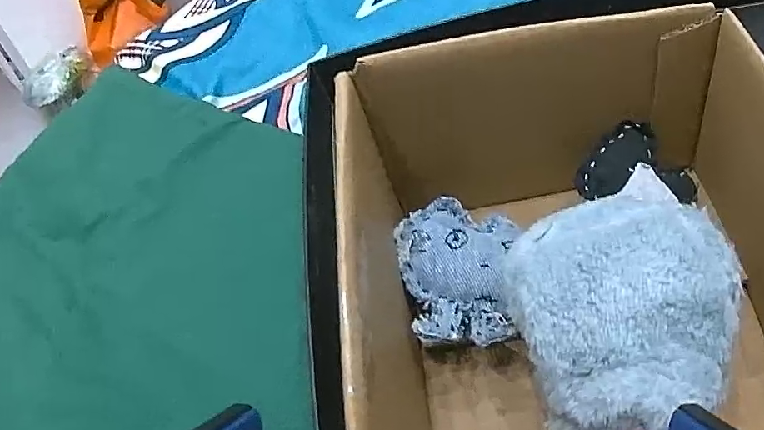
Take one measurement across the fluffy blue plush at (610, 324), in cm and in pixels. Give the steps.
Physical size ≈ 7.1 cm
Endpoints: (527, 354), (740, 278)
Apparent size = √((740 - 527)² + (354 - 278)²) = 226 px
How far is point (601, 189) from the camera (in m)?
0.250
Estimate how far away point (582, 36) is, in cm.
22.1
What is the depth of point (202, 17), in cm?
45.7
